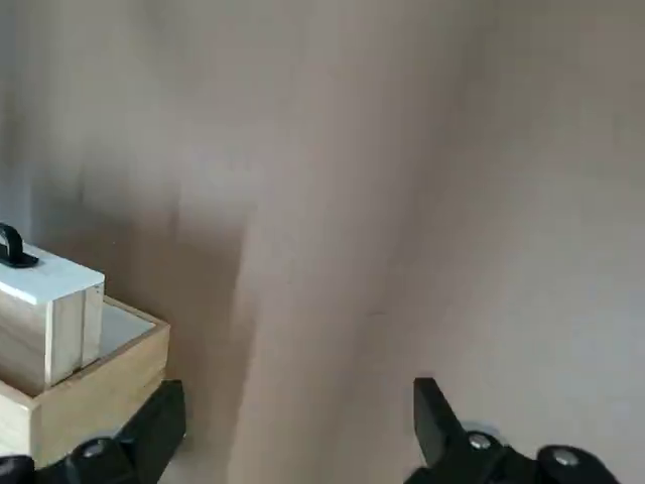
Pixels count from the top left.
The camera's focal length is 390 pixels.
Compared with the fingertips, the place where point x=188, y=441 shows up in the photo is lower.
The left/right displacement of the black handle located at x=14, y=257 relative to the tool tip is 0.33 meters to the left.
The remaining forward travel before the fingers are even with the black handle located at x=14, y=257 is 0.27 meters.
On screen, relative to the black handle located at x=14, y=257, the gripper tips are lower.
